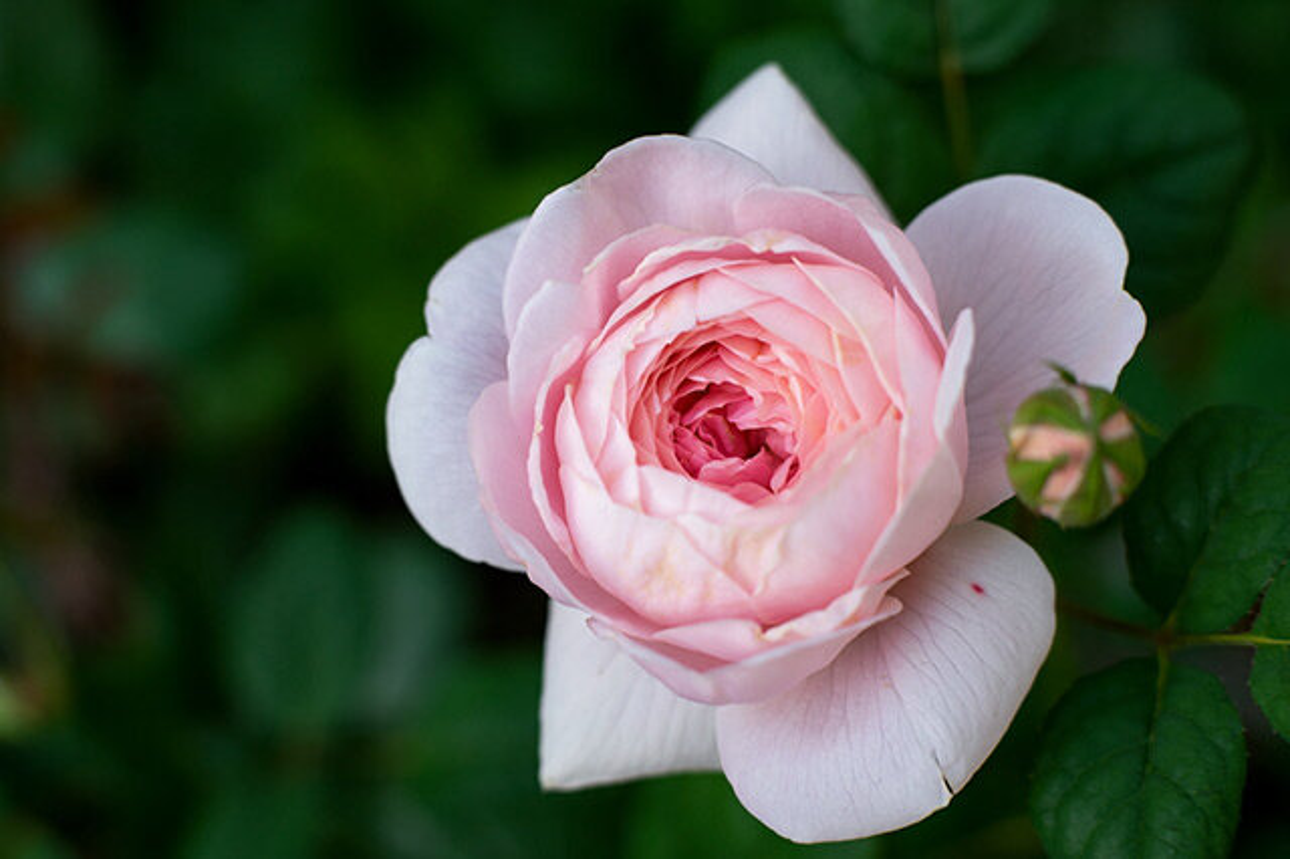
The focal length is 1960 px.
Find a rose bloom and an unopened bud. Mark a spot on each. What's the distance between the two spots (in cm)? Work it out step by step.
Rose bloom: pixel (762, 454), depth: about 23.9 cm
Unopened bud: pixel (1073, 452), depth: about 21.1 cm
Gap across the image: about 3.2 cm
Depth gap = 23.9 - 21.1 = 2.8 cm
Distance = sqrt(gap across the image^2 + depth gap^2) = sqrt(3.2^2 + 2.8^2) = 4.3 cm
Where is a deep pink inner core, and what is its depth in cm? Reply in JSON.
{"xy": [730, 440], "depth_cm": 24.3}
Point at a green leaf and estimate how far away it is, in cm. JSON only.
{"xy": [1135, 164], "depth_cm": 28.3}
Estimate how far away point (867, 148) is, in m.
0.286
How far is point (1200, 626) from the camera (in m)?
0.245
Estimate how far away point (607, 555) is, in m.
0.226
